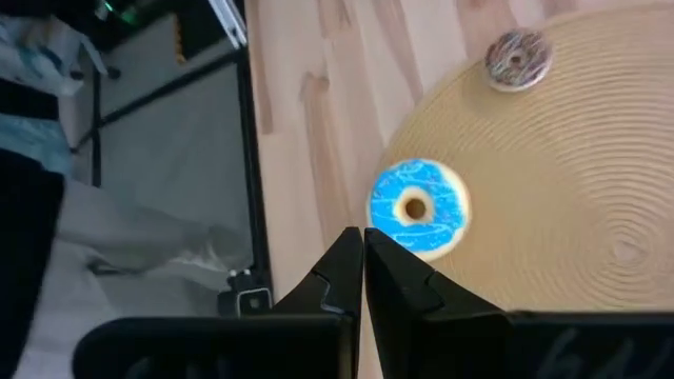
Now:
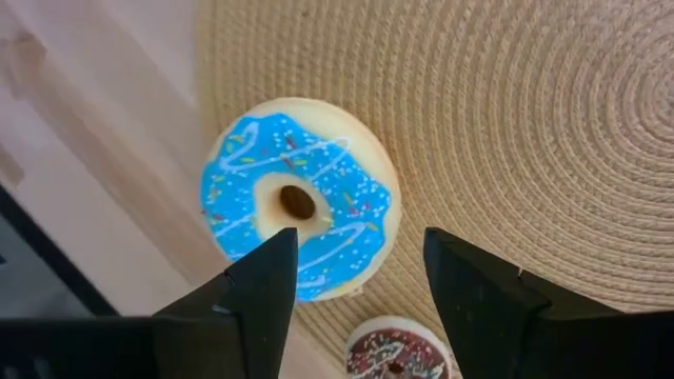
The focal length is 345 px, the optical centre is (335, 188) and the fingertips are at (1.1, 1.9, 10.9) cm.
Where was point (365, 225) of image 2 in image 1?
[447, 227]
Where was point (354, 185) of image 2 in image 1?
[451, 208]
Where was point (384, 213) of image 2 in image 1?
[458, 228]
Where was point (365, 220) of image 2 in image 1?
[448, 225]
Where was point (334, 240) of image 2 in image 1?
[428, 228]
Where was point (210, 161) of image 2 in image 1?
[390, 169]
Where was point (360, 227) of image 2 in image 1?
[444, 227]
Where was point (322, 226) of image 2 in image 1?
[426, 220]
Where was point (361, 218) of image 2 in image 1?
[447, 223]
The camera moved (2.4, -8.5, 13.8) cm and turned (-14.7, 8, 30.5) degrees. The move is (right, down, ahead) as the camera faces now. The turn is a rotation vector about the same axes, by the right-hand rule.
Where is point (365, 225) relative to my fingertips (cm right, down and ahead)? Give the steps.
Same point in image 1: (447, 227)
Lens distortion: small
Corrected for the turn = (447, 227) rotated by (14.7, -8, -30.5) degrees = (381, 93)
Shift in y = 93 - 225 = -132 px
Pixels from centre = 93 - 188 = -95 px
Depth = (focal length × move down - pixels from centre × move ahead) / shift = (345 × (-8.5) - (-95) × 13.8) / (-132) = (-2932.5 - (-1311)) / (-132) = -1621.5 / (-132) = 12.3 cm
Right of the camera = (x - centre x) × depth / focal length = (365 - 335) × 12.3 / 345 = 1.1 cm
Down from the camera = (y - centre y) × depth / focal length = (225 - 188) × 12.3 / 345 = 1.3 cm
Offset = (right, down, depth) - fingertips = (1.1, 1.3, 12.3) - (1.1, 1.9, 10.9) = (0.0, -0.6, 1.4) cm
Is that point where the fingertips would close? maybe
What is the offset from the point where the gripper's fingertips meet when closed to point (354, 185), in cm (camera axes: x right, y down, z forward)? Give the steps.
Same point in image 1: (451, 208)
Lens distortion: small
Corrected for the turn = (451, 208) rotated by (14.7, -8, -30.5) degrees = (376, 73)
Shift in y = 73 - 185 = -112 px
Pixels from centre = 73 - 188 = -115 px
Depth = (focal length × move down - pixels from centre × move ahead) / shift = (345 × (-8.5) - (-115) × 13.8) / (-112) = (-2932.5 - (-1587)) / (-112) = -1345.5 / (-112) = 12.0 cm
Right of the camera = (x - centre x) × depth / focal length = (354 - 335) × 12.0 / 345 = 0.7 cm
Down from the camera = (y - centre y) × depth / focal length = (185 - 188) × 12.0 / 345 = -0.1 cm
Offset = (right, down, depth) - fingertips = (0.7, -0.1, 12.0) - (1.1, 1.9, 10.9) = (-0.4, -2.0, 1.1) cm
Is that point where the fingertips would close? no
